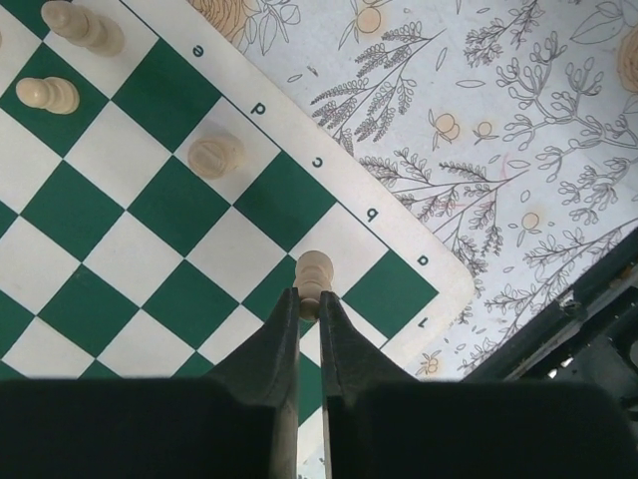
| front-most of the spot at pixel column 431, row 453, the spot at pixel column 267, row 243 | The spot at pixel column 431, row 453 |
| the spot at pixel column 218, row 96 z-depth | 20.0 cm |
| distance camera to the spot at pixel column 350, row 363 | 8.3 cm |
